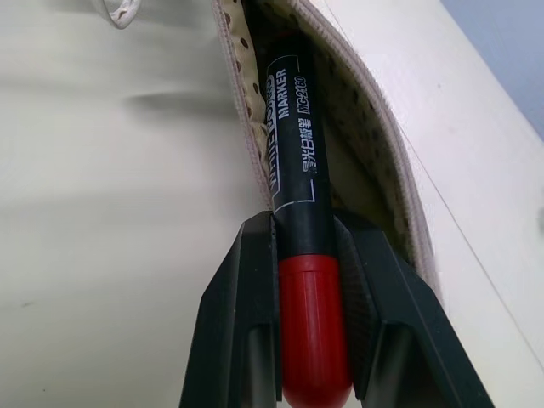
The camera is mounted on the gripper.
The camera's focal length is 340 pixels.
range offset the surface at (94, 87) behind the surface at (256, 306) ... 4 in.
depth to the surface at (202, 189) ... 7 in.
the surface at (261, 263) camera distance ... 3 in.
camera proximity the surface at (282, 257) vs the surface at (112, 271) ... The surface at (282, 257).
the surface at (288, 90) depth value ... 4 in.
